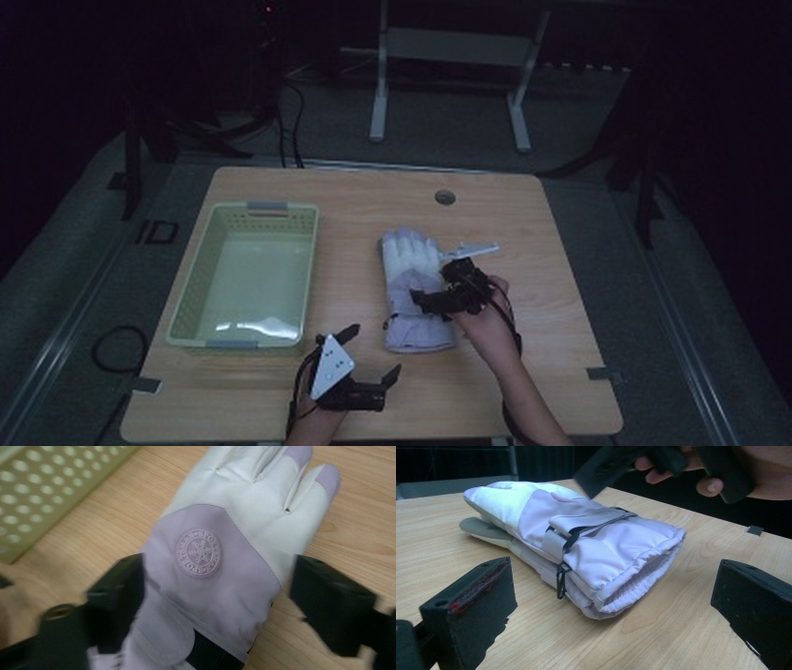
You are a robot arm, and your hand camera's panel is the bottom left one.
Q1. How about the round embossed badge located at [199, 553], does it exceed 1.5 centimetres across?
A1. Yes.

